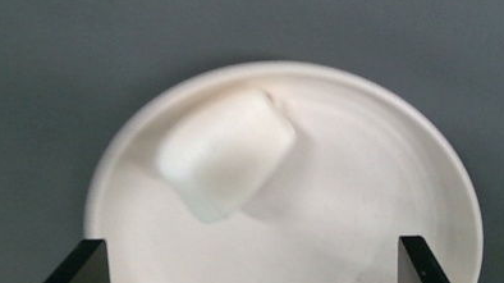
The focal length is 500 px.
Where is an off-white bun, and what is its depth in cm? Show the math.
Pixel: (225, 154)
Endpoints: (177, 192), (275, 106)
Size in pixels = √((275 − 177)² + (192 − 106)²) = 130 px
True size ≈ 6.4 cm
Distance = focal length × true size ÷ size in pixels = 500 × 6.4 ÷ 130 = 24.6 cm
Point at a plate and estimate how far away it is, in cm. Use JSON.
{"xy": [334, 269], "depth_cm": 27.0}
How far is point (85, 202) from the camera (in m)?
0.28
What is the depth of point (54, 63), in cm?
25.6
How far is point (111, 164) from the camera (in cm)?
24.0
